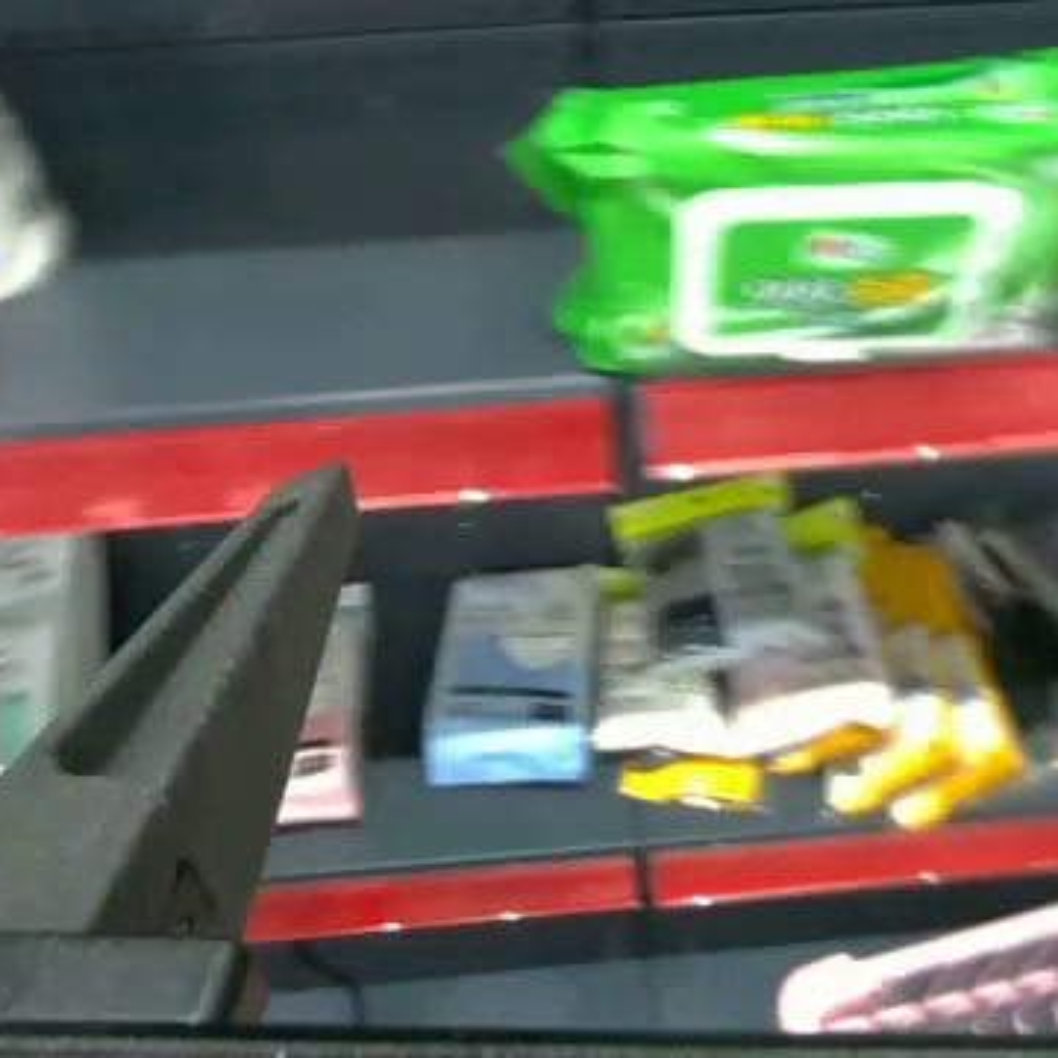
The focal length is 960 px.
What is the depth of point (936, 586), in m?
0.76
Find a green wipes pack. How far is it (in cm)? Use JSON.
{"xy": [833, 216], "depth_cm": 31.8}
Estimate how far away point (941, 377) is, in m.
0.38
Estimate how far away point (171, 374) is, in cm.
39.5
